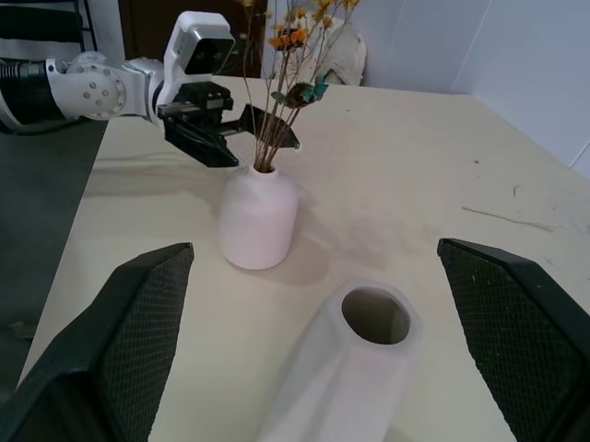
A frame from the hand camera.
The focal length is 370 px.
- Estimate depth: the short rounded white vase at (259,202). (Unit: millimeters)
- 309 mm
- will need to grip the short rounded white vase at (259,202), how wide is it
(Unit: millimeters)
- 67 mm
